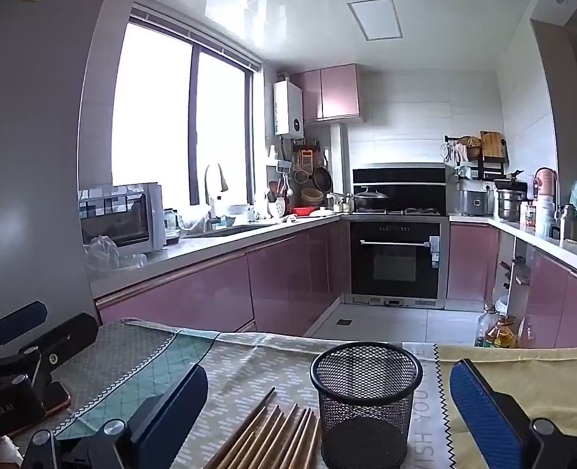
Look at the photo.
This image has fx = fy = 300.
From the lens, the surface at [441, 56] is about 2.1 metres away.
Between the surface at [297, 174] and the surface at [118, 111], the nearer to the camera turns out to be the surface at [118, 111].
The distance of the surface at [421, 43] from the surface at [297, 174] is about 1.7 metres.
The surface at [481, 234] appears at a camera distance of 2.0 metres.
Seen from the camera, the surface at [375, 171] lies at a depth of 2.8 metres.
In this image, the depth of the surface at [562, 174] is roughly 1.2 metres.
